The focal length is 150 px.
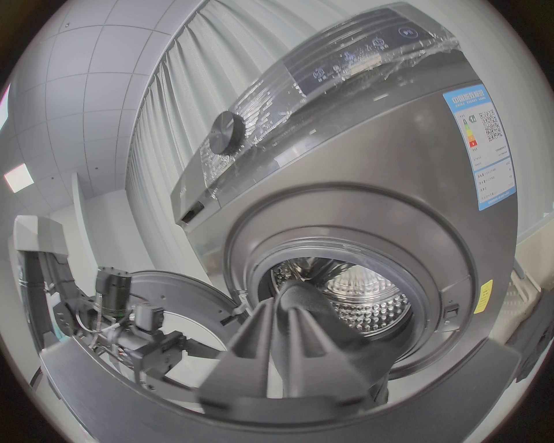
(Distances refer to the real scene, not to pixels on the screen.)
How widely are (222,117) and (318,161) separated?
142 mm

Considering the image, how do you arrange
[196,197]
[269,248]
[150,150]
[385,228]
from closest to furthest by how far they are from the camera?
1. [385,228]
2. [269,248]
3. [196,197]
4. [150,150]

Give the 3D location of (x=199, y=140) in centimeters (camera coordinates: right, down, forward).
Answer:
(-55.5, -58.0, 92.1)

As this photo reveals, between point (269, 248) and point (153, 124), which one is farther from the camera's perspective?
point (153, 124)

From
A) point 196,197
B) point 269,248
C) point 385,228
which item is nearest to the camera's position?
point 385,228

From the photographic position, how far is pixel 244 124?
0.543ft

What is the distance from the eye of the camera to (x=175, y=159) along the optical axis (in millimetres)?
1141

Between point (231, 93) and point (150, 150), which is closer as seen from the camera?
point (231, 93)

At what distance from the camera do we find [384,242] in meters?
0.144

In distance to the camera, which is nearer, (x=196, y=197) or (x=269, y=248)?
(x=269, y=248)

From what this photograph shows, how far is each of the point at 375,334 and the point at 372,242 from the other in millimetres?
289

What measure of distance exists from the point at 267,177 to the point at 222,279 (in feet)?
0.907

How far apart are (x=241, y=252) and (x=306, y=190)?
0.174 metres

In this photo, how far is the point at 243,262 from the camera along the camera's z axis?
0.925 feet

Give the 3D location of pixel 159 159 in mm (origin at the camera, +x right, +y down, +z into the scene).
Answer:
(-1332, -692, 1347)

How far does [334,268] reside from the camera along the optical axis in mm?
506

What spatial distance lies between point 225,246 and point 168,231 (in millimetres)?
1944

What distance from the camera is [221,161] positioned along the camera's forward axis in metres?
0.200

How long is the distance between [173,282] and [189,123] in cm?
119.8

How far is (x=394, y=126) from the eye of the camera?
9.5 cm

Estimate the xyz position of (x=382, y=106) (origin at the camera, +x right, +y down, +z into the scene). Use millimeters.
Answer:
(91, -100, 93)

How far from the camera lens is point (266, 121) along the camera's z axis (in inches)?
5.81

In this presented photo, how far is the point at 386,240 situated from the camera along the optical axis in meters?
0.142
